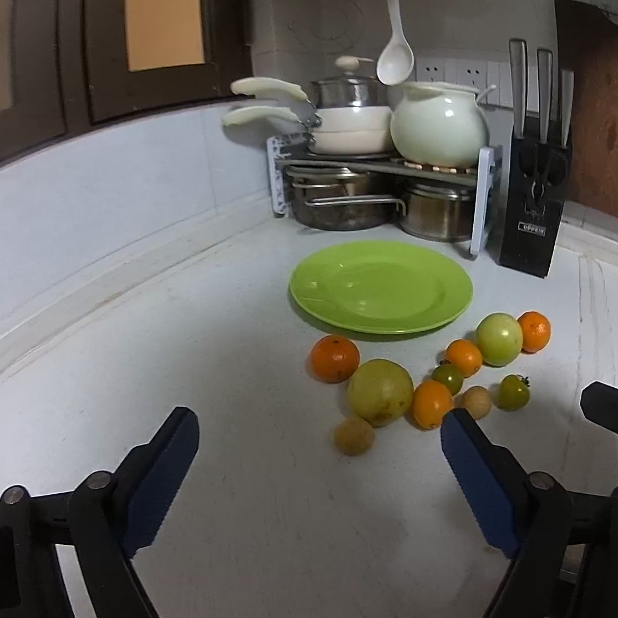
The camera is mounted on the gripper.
Does the black knife block at [531, 216] fall short of being as close to the camera as the large yellow-green fruit at [380, 388]?
yes
If the large yellow-green fruit at [380, 388] were pushed straight toward the black knife block at [531, 216], which way would it move from the camera's view, left or right?
right
Which of the black knife block at [531, 216] or the small brown round fruit at [352, 436] would a compact lightbox more easily hold for photographing?
the small brown round fruit
If this picture were rotated 90 degrees clockwise, which of the small brown round fruit at [352, 436] or the black knife block at [531, 216] would be further left?
the small brown round fruit
Which would be harder to squeeze onto a nearly full shelf, the black knife block at [531, 216] or the small brown round fruit at [352, 436]?
the black knife block
If you flipped this picture across its horizontal axis, on which side of the black knife block at [531, 216] would the small brown round fruit at [352, 436] be: left or right?
left
